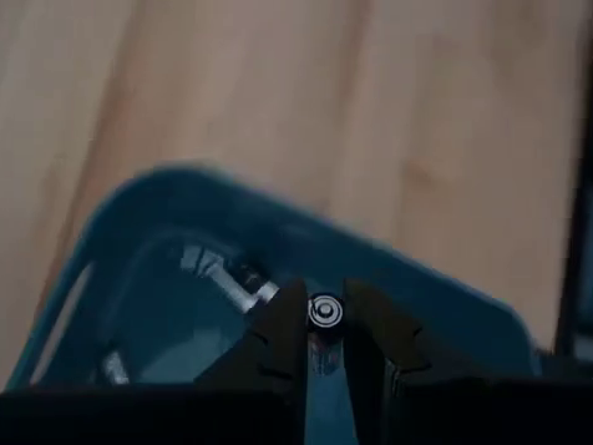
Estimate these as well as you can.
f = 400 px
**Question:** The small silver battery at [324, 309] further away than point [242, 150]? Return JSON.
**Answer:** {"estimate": false}

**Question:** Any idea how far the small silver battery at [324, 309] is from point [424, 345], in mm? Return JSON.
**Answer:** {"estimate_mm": 26}

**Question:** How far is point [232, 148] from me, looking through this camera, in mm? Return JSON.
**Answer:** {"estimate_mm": 230}

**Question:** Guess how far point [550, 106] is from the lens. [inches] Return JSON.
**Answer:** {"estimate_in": 13}

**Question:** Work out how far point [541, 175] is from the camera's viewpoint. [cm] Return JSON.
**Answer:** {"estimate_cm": 31}

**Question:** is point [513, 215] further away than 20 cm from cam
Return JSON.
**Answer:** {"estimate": true}

